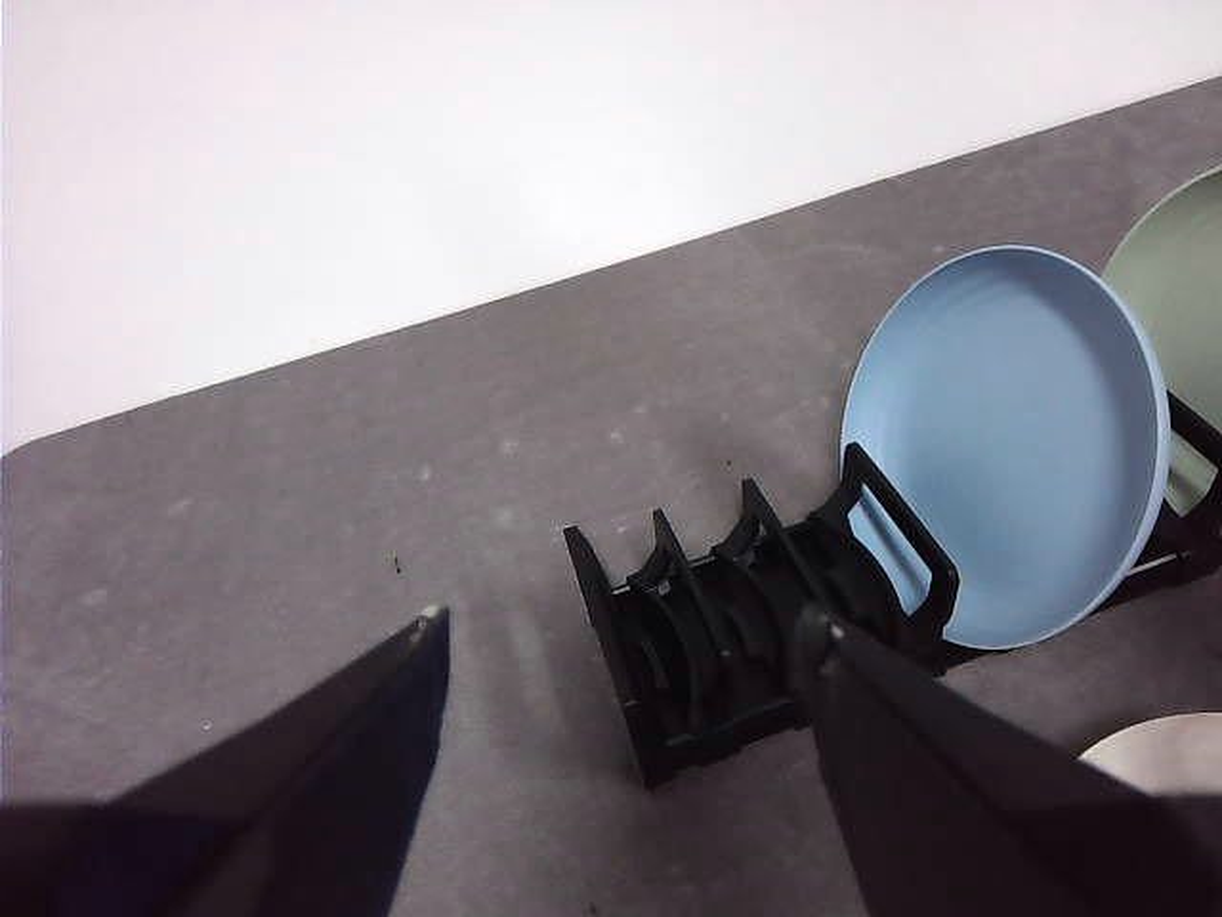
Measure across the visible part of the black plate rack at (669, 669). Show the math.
Real size ≈ 17.7 cm
Opposite edges: (606, 658), (939, 547)
Apparent size = sqrt((939 - 606)^2 + (658 - 547)^2) = 351 px
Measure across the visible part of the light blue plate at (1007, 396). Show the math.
Real size ≈ 18.9 cm
Opposite edges: (931, 273), (1104, 598)
Apparent size = sqrt((1104 - 931)^2 + (598 - 273)^2) = 368 px
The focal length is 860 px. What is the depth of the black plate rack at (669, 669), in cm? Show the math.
Distance from the camera = focal length * real size / apparent size = 860 * 17.7 / 351 = 43.4 cm
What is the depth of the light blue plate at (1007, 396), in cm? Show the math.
Distance from the camera = focal length * real size / apparent size = 860 * 18.9 / 368 = 44.2 cm
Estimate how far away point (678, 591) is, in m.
0.51
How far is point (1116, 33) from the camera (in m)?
0.84
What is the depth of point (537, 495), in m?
0.62
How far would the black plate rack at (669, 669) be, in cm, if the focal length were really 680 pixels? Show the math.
Distance from the camera = focal length * real size / apparent size = 680 * 17.7 / 351 = 34.3 cm
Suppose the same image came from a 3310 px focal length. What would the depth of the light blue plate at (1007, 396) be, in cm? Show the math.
Distance from the camera = focal length * real size / apparent size = 3310 * 18.9 / 368 = 170.0 cm
